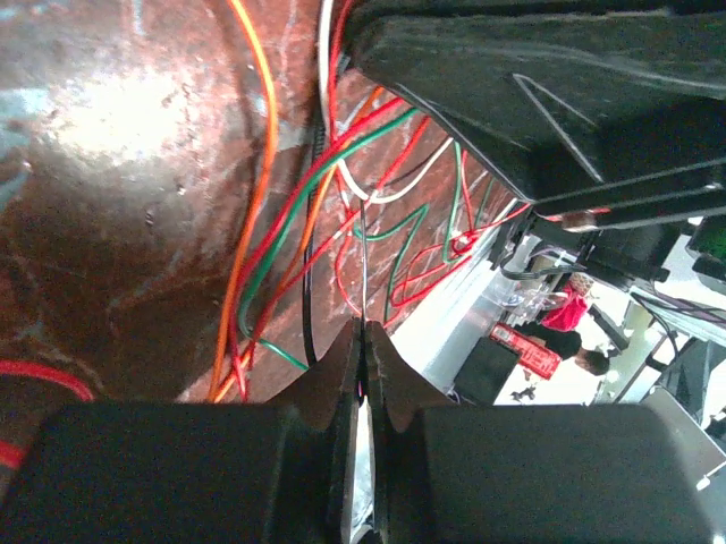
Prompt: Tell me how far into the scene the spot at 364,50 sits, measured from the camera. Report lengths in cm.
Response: 9.4

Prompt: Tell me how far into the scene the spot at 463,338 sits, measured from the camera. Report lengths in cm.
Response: 58.3

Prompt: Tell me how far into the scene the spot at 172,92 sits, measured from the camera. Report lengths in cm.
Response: 7.4

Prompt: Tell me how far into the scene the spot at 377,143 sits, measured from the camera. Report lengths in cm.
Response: 14.1

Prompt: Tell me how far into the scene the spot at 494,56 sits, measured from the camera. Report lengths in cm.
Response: 9.0

